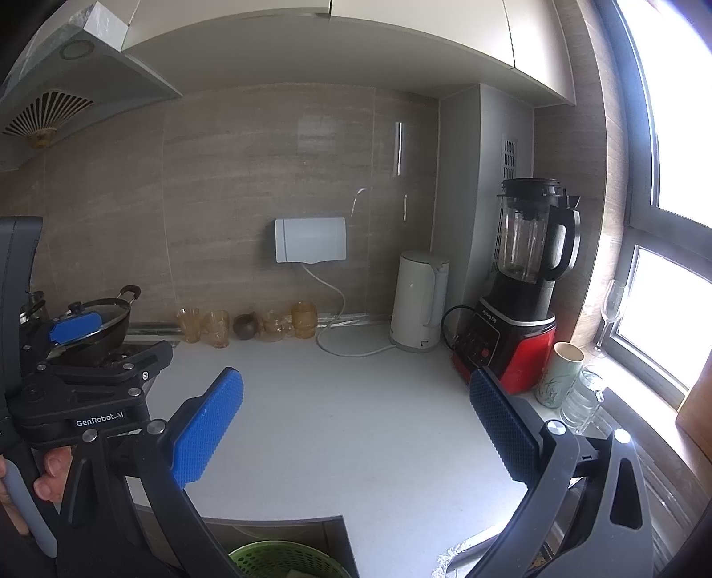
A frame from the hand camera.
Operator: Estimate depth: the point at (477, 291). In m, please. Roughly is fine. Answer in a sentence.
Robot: The estimated depth of the point at (477, 291) from the camera is 0.68 m.
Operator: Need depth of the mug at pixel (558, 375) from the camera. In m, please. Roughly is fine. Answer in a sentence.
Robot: In this image, the depth of the mug at pixel (558, 375) is roughly 0.45 m.
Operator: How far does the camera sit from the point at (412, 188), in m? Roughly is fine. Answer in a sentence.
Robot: The photo places the point at (412, 188) at a depth of 0.74 m.
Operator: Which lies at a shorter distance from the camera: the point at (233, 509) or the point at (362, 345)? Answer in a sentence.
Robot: Between the point at (233, 509) and the point at (362, 345), the lens is nearest to the point at (233, 509).
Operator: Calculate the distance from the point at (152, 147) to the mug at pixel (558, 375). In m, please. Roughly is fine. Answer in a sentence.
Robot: The real-world distance between the point at (152, 147) and the mug at pixel (558, 375) is approximately 1.15 m.
